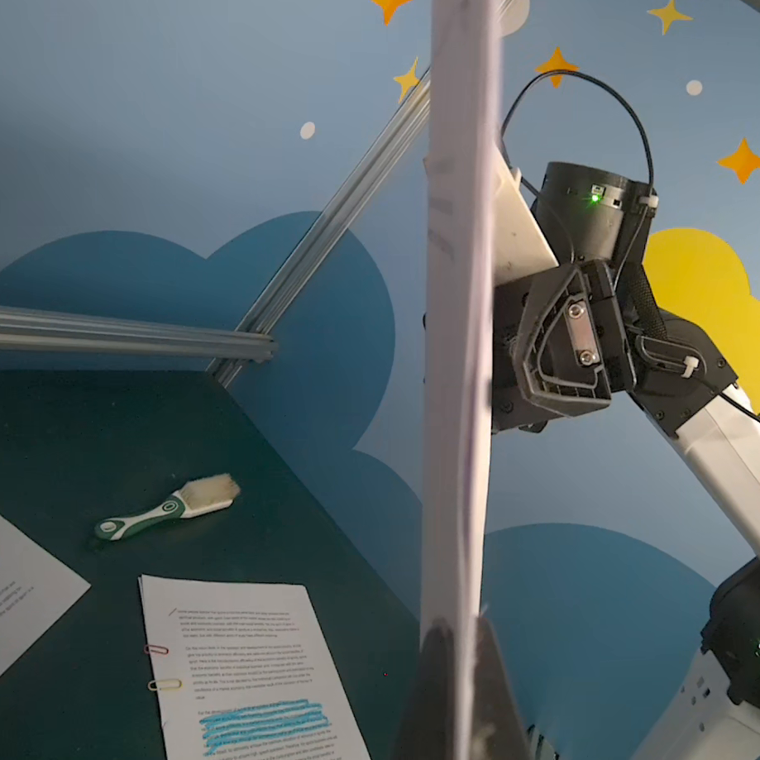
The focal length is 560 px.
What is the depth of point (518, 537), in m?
0.80
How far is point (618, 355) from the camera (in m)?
0.33
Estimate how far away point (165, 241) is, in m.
0.68
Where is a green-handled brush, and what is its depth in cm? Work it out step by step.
Pixel: (205, 495)
Edges: (94, 528), (238, 485)
Apparent span = sqrt((238 - 94)^2 + (528 - 485)^2) = 150 px
True span: about 16.6 cm
Distance = focal length * true span / apparent span = 560 * 16.6 / 150 = 62.0 cm
